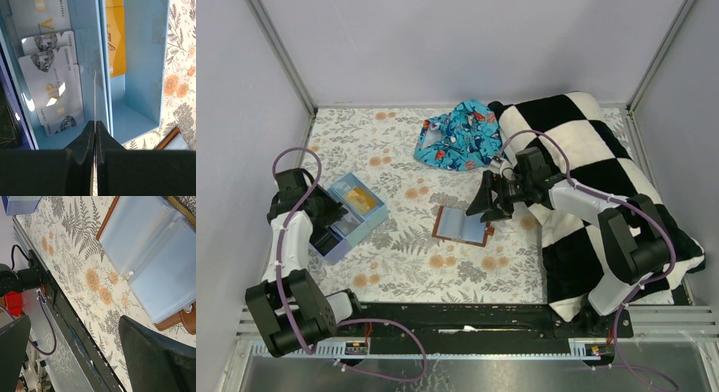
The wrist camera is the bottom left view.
**Please find the distance between the metal stud at x=188, y=308 and the gripper's fingertips. No need to be exact.**
0.11 meters.

**Follow the gripper's pointing line: does it get within 0.04 meters of the reddish-brown leather-like folding card holder at x=165, y=257?**
Nope.

**If I'm looking through this camera, how far away is the reddish-brown leather-like folding card holder at x=165, y=257? No need to be exact.**
0.17 meters.

